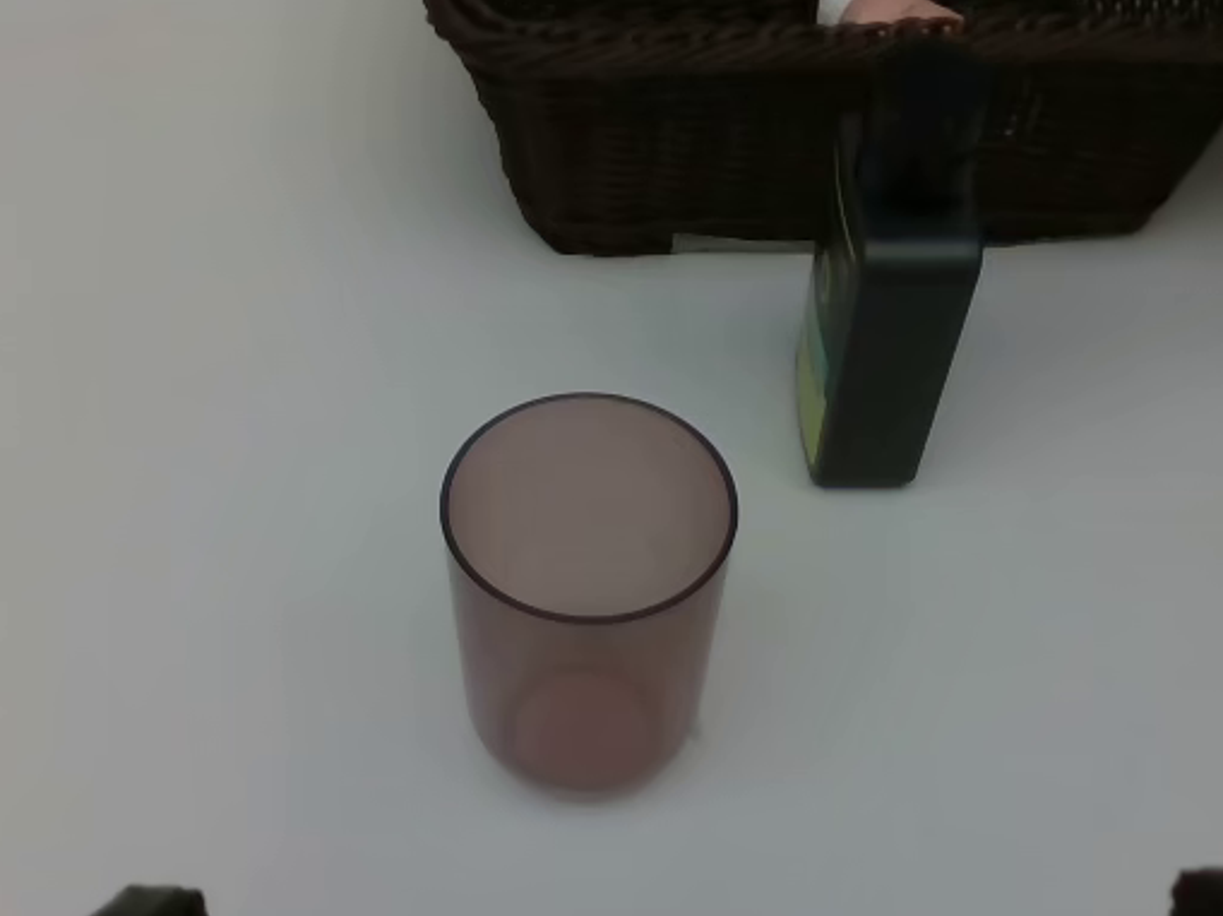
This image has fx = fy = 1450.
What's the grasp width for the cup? ~66 mm.
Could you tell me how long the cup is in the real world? ~108 mm.
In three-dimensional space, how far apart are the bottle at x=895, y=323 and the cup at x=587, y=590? ~113 mm.
